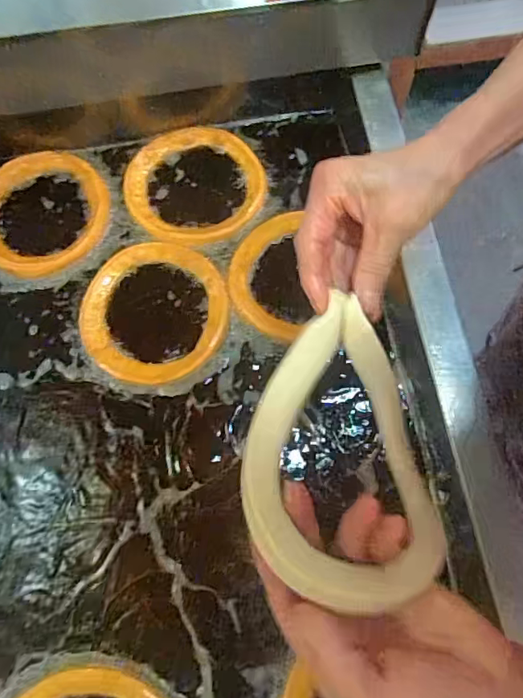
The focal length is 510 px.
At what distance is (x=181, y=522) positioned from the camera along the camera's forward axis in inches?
21.38

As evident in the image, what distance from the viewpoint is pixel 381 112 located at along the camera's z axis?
0.561 meters

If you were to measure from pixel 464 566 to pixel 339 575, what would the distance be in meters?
0.245

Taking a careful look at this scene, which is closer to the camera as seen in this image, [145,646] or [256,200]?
[145,646]

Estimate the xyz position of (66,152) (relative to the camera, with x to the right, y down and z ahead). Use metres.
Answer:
(-0.251, -0.261, 0.659)

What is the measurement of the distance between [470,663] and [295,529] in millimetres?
104

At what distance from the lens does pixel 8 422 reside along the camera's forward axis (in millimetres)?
585

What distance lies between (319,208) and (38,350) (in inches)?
16.71

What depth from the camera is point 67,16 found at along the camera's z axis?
1.363 m

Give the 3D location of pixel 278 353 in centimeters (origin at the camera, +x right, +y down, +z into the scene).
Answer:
(2.1, 0.1, 57.1)

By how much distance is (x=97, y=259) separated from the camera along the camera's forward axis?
2.041 feet

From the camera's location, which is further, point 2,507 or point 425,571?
point 2,507

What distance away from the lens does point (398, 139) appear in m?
0.559

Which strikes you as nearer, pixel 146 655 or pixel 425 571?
pixel 425 571

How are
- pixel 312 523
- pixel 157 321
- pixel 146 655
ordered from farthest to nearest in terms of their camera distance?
pixel 157 321 → pixel 146 655 → pixel 312 523

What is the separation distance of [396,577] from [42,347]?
0.468 metres

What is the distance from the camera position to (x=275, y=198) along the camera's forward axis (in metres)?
0.621

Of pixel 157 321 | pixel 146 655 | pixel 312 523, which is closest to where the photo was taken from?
pixel 312 523

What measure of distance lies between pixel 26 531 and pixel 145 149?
451 mm

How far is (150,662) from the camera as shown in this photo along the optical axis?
1.699 feet

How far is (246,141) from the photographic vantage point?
0.644m

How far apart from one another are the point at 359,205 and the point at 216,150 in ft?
1.356

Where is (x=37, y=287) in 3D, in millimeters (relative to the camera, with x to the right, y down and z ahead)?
(-259, -78, 618)
